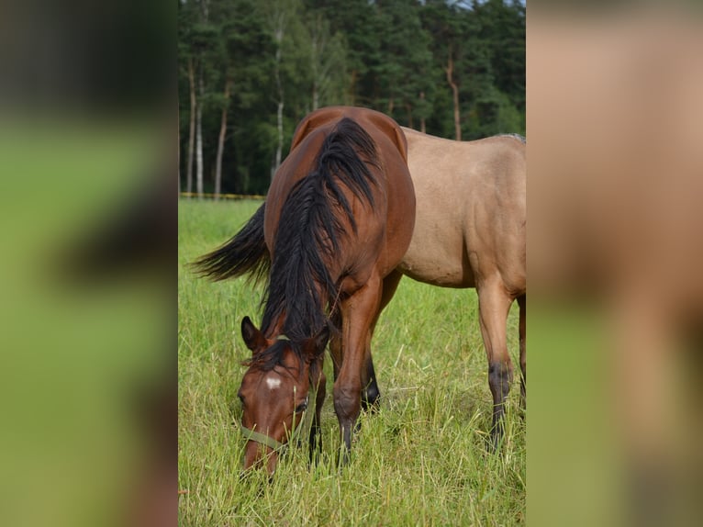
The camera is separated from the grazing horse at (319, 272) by 4.14 meters.
